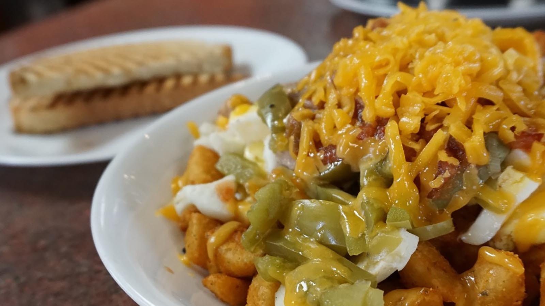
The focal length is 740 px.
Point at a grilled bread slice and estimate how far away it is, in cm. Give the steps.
Pixel: (109, 102)
Edge pixels: (13, 120), (240, 78)
Span in the image = sqrt((240 - 13)^2 + (120 - 78)^2) = 231 px
Physical span ≈ 13.4 cm
Distance from the camera = focal length * physical span / span in the image = 740 * 13.4 / 231 = 42.9 cm
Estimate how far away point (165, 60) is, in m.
0.447
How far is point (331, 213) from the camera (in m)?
0.215
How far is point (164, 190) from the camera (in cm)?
26.5
